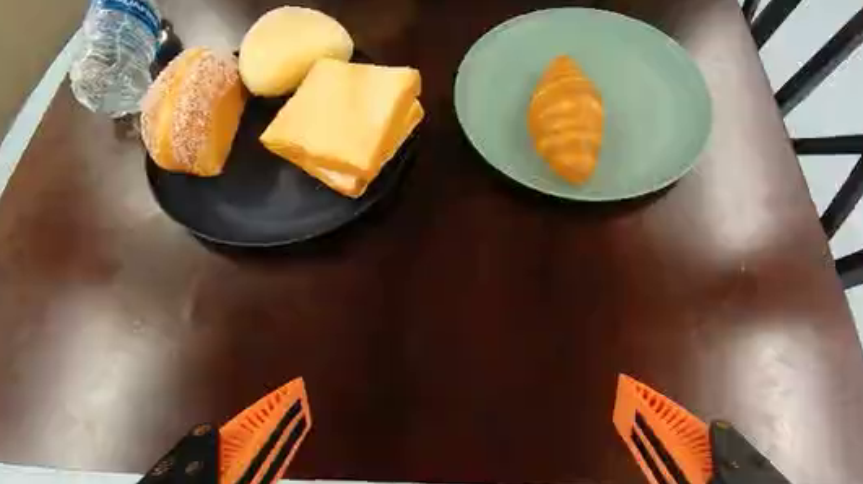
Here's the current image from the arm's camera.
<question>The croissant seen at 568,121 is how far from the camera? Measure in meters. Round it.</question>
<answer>0.34</answer>
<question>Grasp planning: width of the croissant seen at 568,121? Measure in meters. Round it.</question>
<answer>0.07</answer>
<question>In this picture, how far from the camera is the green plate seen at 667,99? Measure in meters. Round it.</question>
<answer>0.39</answer>
